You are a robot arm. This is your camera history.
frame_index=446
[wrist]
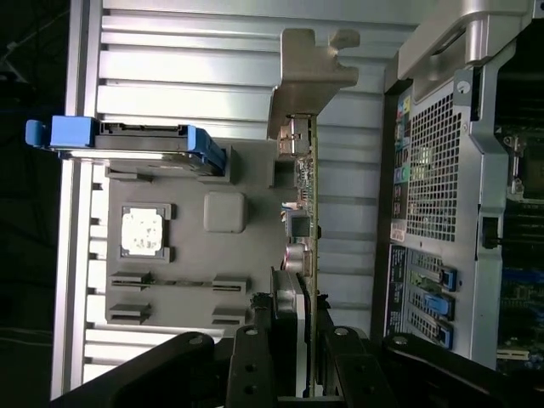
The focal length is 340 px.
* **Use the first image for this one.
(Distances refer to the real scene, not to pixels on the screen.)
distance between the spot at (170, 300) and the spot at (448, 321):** 11.0 in
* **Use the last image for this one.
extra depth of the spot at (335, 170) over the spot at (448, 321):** 5.7 in
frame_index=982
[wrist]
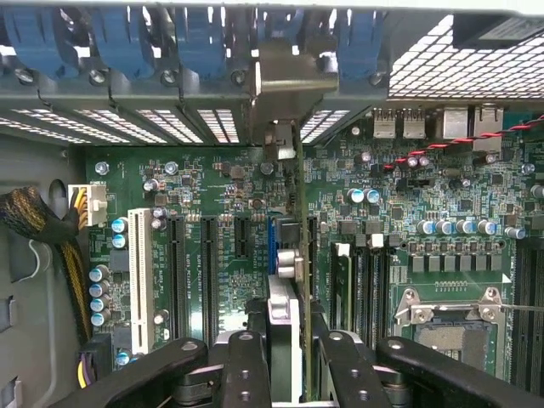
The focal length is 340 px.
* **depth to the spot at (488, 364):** 8.8 in
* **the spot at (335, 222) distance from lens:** 8.4 in
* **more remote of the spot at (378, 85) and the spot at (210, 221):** the spot at (210, 221)
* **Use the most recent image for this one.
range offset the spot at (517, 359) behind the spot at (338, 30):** 5.4 in
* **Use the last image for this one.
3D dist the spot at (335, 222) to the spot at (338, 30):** 5.5 in
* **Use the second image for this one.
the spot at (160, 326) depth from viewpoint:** 8.2 in
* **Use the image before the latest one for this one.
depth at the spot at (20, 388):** 49.3 in
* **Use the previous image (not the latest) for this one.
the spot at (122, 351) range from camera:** 15.1 in
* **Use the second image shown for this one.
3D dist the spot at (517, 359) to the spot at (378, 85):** 9.0 in
